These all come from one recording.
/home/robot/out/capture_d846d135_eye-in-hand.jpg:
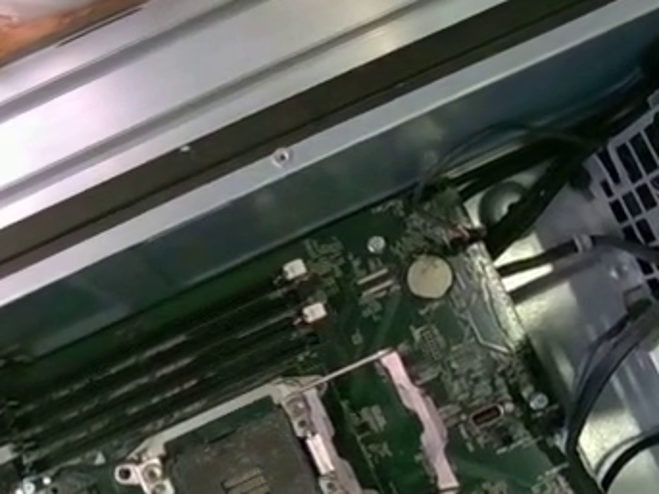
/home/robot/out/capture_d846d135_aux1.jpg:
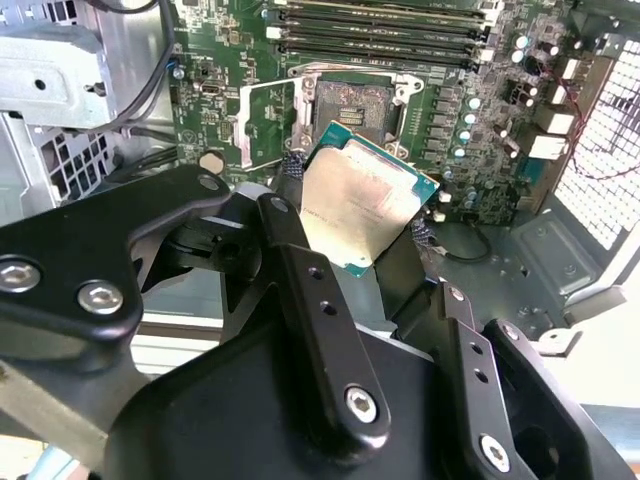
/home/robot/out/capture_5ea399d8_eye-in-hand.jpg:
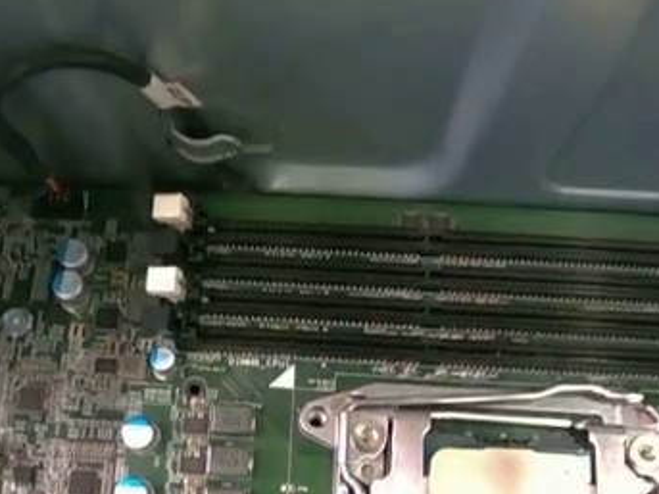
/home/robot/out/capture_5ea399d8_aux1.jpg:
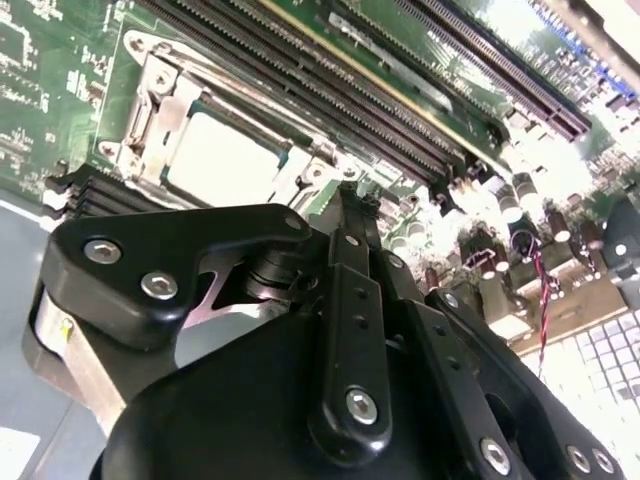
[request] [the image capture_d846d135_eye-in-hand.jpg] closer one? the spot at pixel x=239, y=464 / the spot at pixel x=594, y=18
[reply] The spot at pixel x=594, y=18, by the look of it.
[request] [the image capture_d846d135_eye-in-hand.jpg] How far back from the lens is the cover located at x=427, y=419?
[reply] About 11.2 inches.
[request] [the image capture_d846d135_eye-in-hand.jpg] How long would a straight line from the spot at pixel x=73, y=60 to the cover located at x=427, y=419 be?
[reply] Straight line: 9.7 inches.
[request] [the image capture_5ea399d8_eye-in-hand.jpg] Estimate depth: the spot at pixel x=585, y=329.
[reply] Estimated at 8.1 inches.
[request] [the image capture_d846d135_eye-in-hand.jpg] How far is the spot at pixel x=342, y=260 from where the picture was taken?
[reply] It's about 13.8 inches away.
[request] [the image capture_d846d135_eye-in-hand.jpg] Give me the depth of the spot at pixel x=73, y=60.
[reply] Roughly 15.0 inches from the viewpoint.
